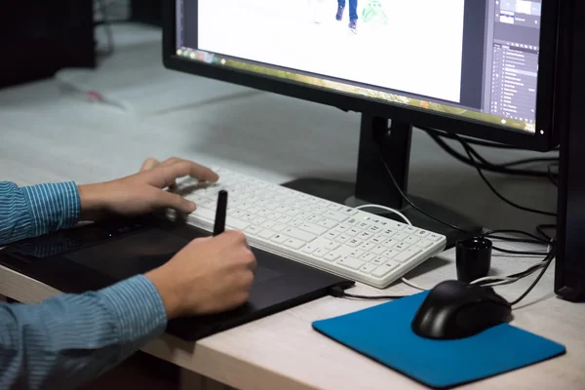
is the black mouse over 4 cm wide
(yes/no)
yes
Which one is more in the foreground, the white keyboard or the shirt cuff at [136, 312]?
the shirt cuff
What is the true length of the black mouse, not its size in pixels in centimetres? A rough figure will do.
~11 cm
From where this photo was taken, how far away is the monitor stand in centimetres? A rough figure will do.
~187 cm
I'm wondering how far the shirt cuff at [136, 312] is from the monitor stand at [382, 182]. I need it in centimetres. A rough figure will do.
~52 cm
